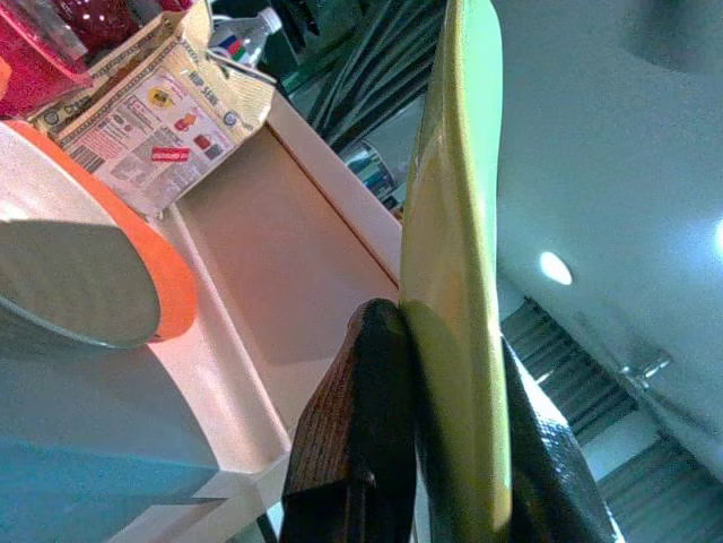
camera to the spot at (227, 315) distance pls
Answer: 46.4cm.
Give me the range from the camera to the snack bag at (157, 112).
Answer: 44.9cm.
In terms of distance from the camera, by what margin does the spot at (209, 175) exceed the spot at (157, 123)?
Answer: 9.1cm.
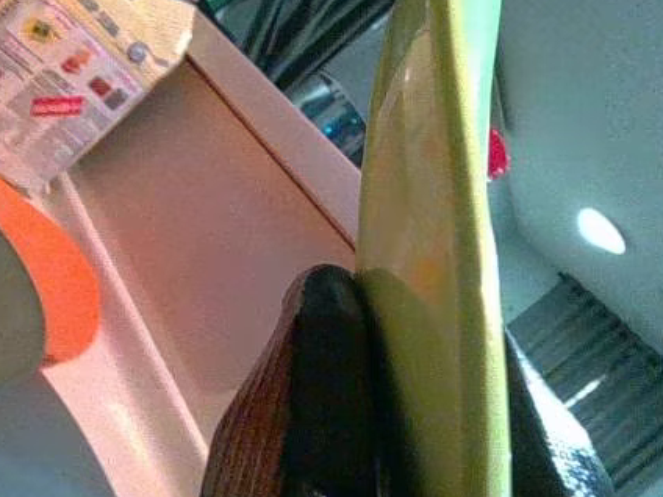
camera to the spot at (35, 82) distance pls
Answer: 46.3cm.
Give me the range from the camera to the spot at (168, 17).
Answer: 50.6cm.
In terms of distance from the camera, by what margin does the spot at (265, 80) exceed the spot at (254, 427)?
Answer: 42.1cm.
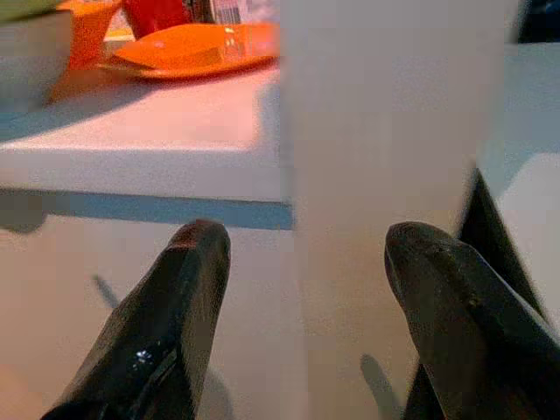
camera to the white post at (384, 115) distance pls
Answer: 13.4cm.
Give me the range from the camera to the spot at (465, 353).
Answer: 6.5cm.
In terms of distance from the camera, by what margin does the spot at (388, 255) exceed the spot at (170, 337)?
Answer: 4.3cm.
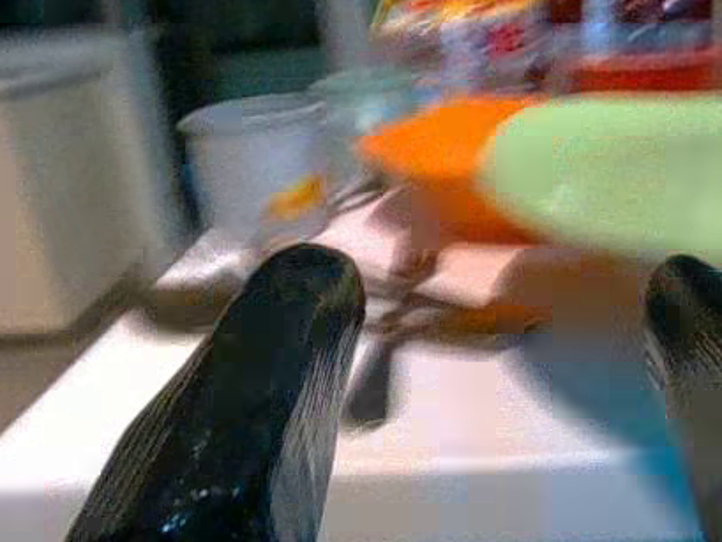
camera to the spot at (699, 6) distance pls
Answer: 52.1cm.
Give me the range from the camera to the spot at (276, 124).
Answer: 41.8cm.
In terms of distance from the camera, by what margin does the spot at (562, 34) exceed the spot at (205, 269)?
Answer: 15.6cm.
